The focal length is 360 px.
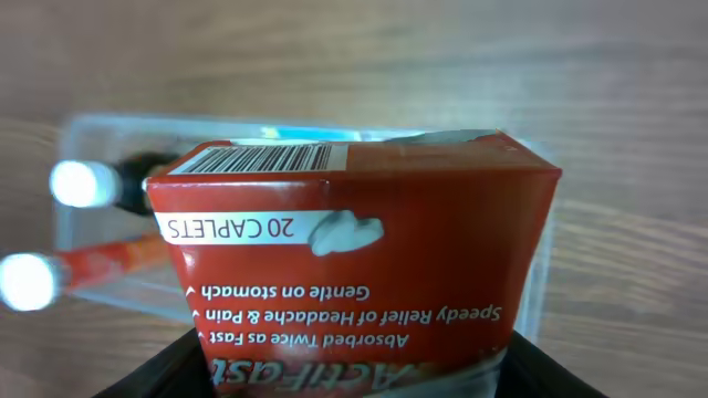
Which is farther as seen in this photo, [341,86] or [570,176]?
[341,86]

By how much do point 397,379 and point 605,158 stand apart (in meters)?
0.28

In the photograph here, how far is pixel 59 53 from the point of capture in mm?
378

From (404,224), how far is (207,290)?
3.6 centimetres

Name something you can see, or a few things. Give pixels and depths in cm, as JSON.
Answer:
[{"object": "red caplet box", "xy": [365, 261], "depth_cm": 5.9}]

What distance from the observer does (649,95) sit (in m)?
0.26

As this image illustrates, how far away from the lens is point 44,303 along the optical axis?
0.719 ft

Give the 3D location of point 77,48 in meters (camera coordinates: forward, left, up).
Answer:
(0.373, 0.286, 0.157)

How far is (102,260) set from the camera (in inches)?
9.51

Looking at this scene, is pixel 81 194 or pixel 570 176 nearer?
pixel 81 194

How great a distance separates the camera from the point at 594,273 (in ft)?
0.90

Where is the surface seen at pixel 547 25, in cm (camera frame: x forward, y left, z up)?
(27.7, -15.3, 13.4)

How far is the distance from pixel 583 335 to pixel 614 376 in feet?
0.12

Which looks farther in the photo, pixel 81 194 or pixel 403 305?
pixel 81 194

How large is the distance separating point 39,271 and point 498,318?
25.9cm

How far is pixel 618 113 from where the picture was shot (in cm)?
26.8

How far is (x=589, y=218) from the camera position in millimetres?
274

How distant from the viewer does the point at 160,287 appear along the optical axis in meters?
0.36
